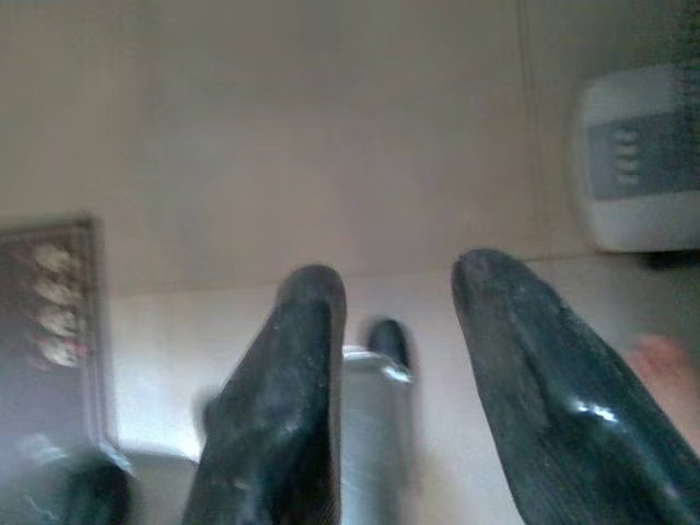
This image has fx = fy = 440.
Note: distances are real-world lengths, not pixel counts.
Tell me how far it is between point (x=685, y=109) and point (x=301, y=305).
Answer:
Close to 66.6 centimeters.
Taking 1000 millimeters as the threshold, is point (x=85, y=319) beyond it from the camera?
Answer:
Nope.
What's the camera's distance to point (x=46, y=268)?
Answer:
74.5 centimeters from the camera.
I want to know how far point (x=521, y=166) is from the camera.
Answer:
64.2 centimeters from the camera.
